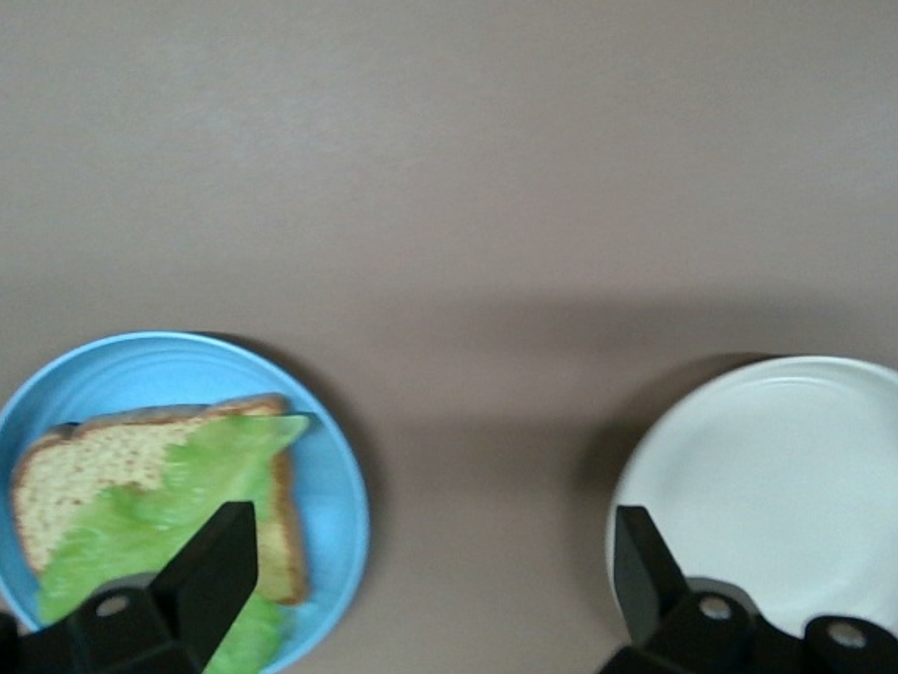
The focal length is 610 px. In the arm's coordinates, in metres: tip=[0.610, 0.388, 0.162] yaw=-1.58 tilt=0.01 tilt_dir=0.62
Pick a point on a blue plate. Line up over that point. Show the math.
Blue plate: at (136, 370)
Spot straight below the gripper: (460, 374)
Gap right in the image ~ -0.170 m
Gap up in the image ~ 0.006 m
Image right, in the arm's axes = (cos(yaw), sin(yaw)) = (cos(-1.58), sin(-1.58)) = (-0.009, -1.000)
Image up, in the arm's axes = (-sin(yaw), cos(yaw)) = (1.000, -0.009)
Move = gap right * image right + gap up * image up = -0.170 * (-0.009, -1.000) + 0.006 * (1.000, -0.009) = (0.008, 0.170) m
Goal = tip + move = (0.610, 0.388) + (0.008, 0.170) = (0.618, 0.558) m
Length of the move = sqrt(0.008**2 + 0.170**2) = 0.170 m
Lined up to begin with (within 0.02 m)? 0.170 >= 0.02, so no
